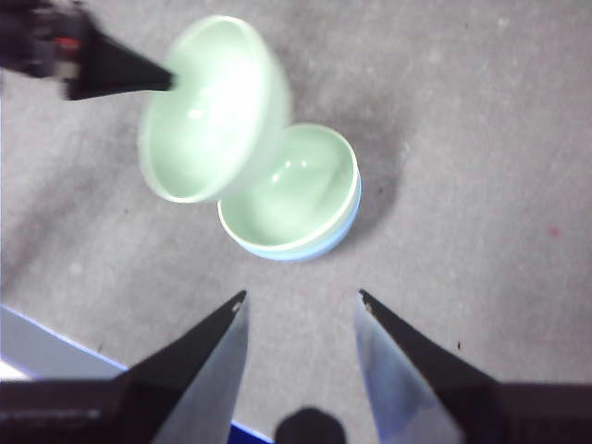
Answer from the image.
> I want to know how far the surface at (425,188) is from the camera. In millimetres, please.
around 418 millimetres
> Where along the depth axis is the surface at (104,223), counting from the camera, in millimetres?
around 501 millimetres
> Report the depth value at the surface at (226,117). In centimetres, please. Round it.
around 35 centimetres
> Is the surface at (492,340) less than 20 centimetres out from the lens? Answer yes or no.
no
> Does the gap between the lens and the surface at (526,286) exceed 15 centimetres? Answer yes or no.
yes
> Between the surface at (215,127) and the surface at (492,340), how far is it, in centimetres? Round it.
around 29 centimetres
